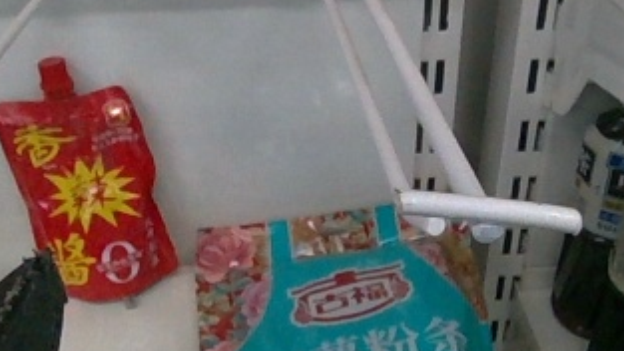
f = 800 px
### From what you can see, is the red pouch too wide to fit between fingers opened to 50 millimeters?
yep

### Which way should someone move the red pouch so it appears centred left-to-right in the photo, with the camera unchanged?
right

